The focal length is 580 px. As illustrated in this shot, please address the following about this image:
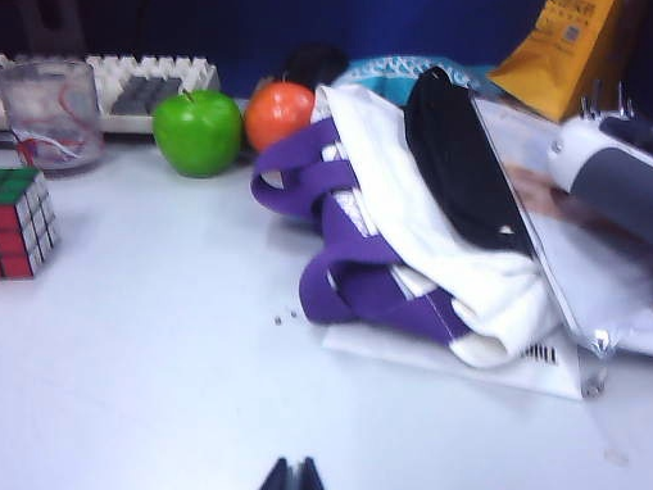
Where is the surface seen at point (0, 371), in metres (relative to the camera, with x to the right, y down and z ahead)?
(-0.179, 0.070, 0.330)

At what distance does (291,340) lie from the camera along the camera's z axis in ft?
1.159

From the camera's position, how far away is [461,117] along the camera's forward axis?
485 millimetres

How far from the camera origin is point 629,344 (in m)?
0.311

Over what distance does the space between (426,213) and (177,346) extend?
0.184m

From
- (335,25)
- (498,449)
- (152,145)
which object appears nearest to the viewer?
(498,449)

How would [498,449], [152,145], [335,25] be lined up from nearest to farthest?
[498,449], [152,145], [335,25]

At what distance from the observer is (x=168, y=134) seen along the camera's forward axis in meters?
0.519

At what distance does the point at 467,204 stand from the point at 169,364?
21.4cm

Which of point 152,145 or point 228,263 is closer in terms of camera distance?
point 228,263

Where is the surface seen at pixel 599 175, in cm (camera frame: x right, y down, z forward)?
(15.4, -3.9, 32.3)

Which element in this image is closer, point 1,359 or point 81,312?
point 1,359

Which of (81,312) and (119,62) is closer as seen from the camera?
(81,312)

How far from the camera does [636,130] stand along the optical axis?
34.0 centimetres

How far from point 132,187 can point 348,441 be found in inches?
13.22

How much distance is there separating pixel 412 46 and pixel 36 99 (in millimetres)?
422

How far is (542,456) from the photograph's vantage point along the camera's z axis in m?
0.282

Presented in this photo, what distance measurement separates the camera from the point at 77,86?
51.6 cm

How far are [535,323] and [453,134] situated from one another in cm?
19.9

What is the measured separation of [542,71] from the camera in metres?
0.546

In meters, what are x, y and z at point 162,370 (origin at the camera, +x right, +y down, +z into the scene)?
(-0.092, 0.070, 0.331)

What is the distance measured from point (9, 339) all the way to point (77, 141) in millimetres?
235

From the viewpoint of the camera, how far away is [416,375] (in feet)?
1.080
